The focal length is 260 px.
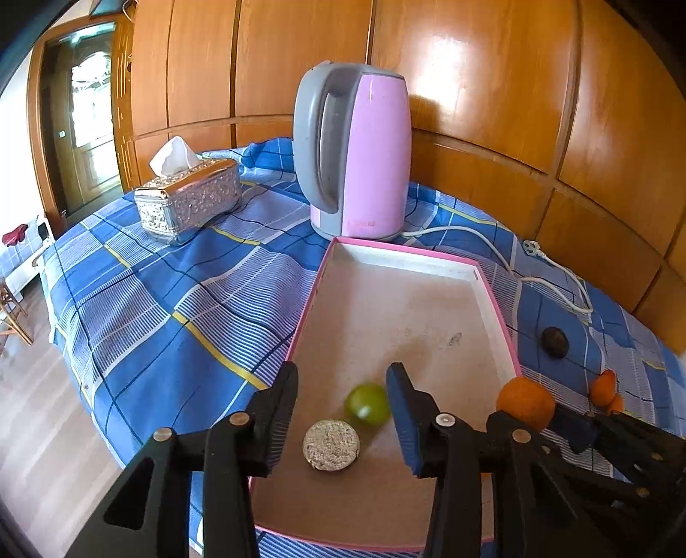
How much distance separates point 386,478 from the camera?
0.147 metres

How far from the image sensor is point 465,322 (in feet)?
0.863

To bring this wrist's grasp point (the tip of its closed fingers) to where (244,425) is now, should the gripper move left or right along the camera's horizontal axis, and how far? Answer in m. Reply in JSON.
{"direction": "left", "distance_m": 0.031}

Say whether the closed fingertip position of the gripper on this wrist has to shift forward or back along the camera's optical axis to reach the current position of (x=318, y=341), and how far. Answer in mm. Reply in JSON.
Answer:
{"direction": "forward", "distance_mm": 98}

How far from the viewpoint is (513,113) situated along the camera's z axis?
305 mm

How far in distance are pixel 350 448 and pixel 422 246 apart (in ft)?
1.020

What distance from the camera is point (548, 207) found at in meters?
0.372

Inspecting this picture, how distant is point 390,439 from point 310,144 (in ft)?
0.897

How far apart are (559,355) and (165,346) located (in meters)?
0.435

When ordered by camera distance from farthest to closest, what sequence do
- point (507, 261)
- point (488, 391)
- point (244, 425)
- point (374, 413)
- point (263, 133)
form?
point (263, 133), point (507, 261), point (488, 391), point (374, 413), point (244, 425)

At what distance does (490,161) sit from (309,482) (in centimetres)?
54.1

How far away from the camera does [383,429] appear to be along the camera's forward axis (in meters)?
0.174

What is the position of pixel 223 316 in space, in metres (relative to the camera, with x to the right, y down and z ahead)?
(-0.119, 0.017, 0.249)

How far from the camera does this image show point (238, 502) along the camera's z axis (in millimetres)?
46

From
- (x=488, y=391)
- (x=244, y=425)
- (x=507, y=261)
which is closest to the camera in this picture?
(x=244, y=425)

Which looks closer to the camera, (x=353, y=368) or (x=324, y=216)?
(x=353, y=368)

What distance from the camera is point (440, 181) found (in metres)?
0.456

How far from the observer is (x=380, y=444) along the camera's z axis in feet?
0.545

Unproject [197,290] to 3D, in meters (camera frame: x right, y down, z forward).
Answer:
(-0.159, -0.010, 0.263)

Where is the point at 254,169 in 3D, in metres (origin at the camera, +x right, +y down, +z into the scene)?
(-0.218, -0.330, 0.589)

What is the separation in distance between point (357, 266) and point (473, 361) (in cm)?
17.5

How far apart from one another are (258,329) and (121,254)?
335 mm

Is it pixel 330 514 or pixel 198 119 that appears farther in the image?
pixel 198 119

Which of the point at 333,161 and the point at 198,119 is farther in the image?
the point at 198,119

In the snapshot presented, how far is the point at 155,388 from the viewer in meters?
0.176

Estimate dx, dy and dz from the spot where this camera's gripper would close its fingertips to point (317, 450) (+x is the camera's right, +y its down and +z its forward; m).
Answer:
(-0.013, 0.055, 0.007)

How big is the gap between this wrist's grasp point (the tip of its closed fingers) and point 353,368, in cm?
8.7
